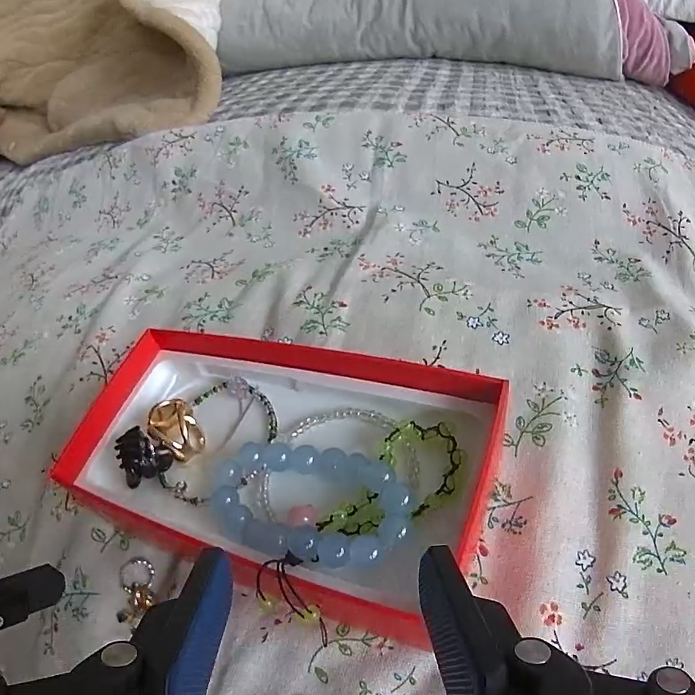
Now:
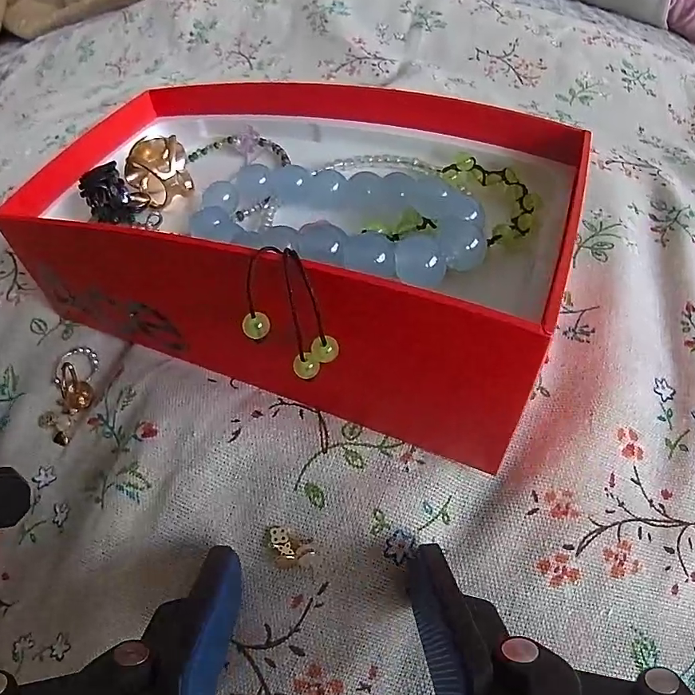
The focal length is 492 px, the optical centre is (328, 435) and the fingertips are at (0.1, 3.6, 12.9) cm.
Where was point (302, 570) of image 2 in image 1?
out of view
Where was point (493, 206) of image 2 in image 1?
[431, 458]
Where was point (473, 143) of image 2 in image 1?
[416, 393]
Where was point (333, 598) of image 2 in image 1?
out of view
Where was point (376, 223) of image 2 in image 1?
[341, 498]
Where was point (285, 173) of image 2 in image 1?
[272, 449]
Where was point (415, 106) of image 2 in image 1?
[368, 363]
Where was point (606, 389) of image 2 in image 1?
[531, 576]
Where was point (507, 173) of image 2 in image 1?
[440, 427]
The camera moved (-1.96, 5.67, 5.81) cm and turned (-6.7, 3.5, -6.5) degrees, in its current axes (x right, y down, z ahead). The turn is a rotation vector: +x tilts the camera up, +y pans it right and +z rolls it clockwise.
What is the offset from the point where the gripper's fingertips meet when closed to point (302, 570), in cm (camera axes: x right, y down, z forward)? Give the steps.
In image 1: out of view, so can't triangulate
Estimated depth ≈ 11.7 cm
Right of the camera = (x - centre x) · depth / focal length = (302 - 328) · 11.7 / 492 = -0.6 cm
Down from the camera = (y - centre y) · depth / focal length = (570 - 435) · 11.7 / 492 = 3.2 cm
Offset = (right, down, depth) - fingertips = (-0.6, 3.2, 11.7) - (0.1, 3.6, 12.9) = (-0.7, -0.4, -1.2) cm
Is that point where the fingertips would close? yes
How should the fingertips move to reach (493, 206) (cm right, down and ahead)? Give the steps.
In image 1: (431, 458)
Lens distortion: too large to triangulate
Estimated depth ≈ 11.9 cm
Right of the camera ≈ 4.5 cm
Down from the camera ≈ -6.3 cm
Offset = (right, down, depth) - fingertips = (4.5, -6.3, 11.9) - (0.1, 3.6, 12.9) = (4.4, -9.9, -1.0) cm
Is that point where the fingertips would close? no
